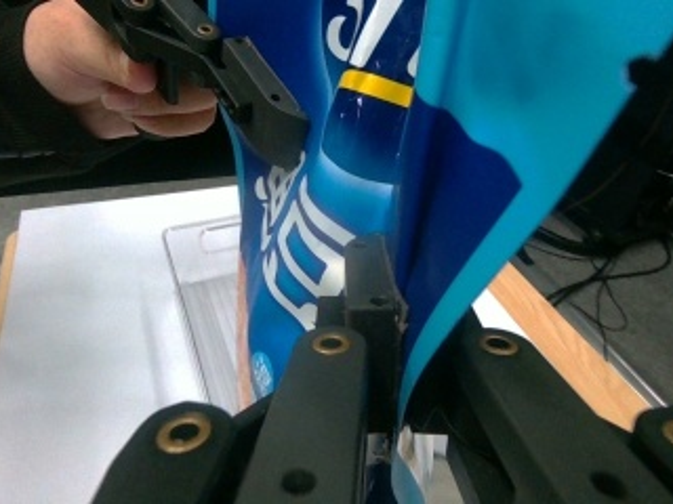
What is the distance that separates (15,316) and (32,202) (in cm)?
138.2

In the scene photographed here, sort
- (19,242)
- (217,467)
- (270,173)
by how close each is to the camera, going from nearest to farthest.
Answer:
1. (217,467)
2. (270,173)
3. (19,242)

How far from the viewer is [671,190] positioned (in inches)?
62.50

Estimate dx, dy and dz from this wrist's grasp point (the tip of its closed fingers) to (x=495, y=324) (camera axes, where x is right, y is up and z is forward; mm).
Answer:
(162, -72, 381)

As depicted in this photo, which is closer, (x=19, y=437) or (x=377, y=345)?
(x=377, y=345)

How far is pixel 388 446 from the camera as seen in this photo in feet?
0.28

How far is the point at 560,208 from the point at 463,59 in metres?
1.85

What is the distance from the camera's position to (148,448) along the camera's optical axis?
0.180 feet

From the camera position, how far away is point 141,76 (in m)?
0.18

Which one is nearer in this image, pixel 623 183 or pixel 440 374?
pixel 440 374

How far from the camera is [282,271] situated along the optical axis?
0.15m

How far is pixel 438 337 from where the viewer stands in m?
0.07

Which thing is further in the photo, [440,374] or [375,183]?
[375,183]

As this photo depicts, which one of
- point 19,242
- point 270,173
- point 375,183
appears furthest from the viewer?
point 19,242

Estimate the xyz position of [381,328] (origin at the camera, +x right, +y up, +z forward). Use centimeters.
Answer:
(0.8, -1.3, 7.8)

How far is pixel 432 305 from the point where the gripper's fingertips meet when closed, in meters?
0.04

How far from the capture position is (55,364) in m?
0.41

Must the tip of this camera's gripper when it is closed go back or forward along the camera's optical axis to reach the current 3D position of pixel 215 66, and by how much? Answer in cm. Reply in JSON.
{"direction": "forward", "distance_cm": 4.1}

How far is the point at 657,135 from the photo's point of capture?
138.9 centimetres

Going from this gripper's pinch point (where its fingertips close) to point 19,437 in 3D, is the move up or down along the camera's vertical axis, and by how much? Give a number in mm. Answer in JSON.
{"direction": "down", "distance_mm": 141}

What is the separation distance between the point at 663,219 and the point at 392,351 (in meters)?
1.92

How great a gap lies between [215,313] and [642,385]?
1.25 meters

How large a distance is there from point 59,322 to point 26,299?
53 mm

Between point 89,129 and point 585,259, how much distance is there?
1.71 m

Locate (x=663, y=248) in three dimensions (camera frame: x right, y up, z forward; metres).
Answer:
(1.234, 0.012, 1.697)

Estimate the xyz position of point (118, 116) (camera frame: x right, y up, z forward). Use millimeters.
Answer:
(-119, 74, 250)

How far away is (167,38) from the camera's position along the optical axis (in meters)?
0.15
